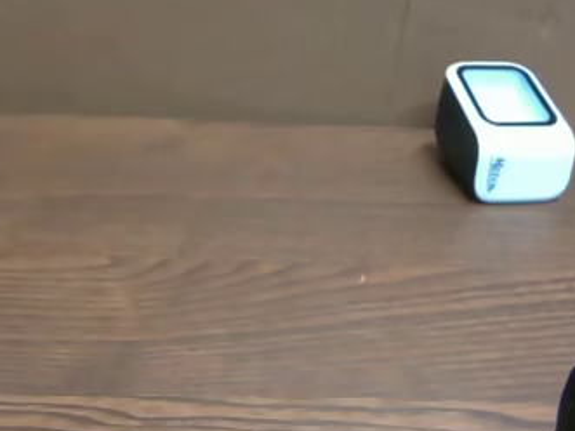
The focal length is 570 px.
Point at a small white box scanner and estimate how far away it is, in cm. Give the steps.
Position in the image: (502, 129)
Edge pixels: (435, 132), (572, 132)
Apparent span = 572 − 435 = 137 px
True span ≈ 11.6 cm
Depth = focal length × true span / apparent span = 570 × 11.6 / 137 = 48.3 cm
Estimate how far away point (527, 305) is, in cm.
37.7
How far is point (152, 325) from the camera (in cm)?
34.7
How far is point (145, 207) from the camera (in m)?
0.464
